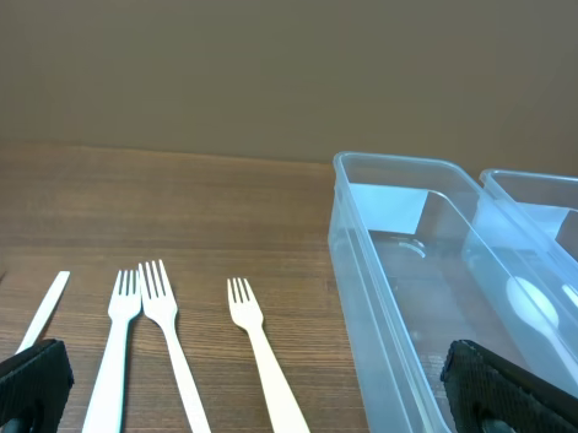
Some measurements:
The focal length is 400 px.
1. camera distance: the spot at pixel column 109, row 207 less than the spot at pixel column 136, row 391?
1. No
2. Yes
1. No
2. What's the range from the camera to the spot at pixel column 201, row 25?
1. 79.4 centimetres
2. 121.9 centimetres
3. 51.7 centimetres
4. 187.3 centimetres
3. 51.7 centimetres
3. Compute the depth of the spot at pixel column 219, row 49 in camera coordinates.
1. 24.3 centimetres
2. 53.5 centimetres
2. 53.5 centimetres
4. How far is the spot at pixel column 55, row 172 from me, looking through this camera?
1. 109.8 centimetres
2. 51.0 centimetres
2. 51.0 centimetres
